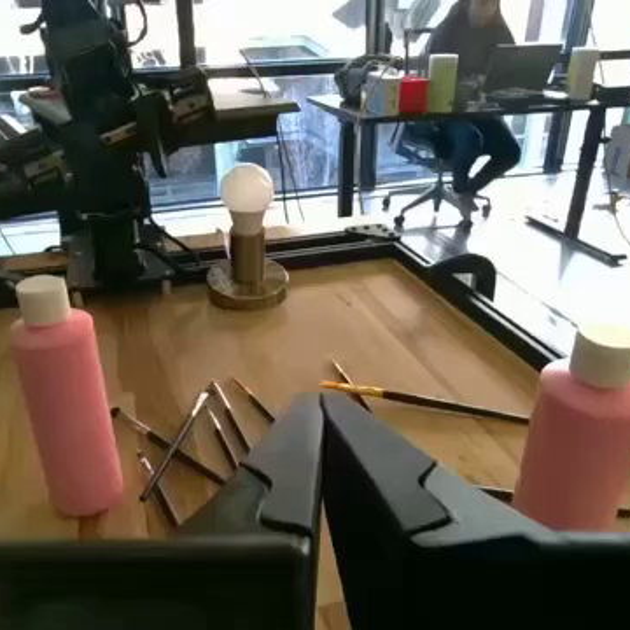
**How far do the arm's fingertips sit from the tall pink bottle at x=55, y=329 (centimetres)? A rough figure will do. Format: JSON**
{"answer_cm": 25}

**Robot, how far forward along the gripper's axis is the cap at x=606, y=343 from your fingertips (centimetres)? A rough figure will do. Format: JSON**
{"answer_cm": 13}

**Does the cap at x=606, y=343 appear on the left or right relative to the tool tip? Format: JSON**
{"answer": "right"}

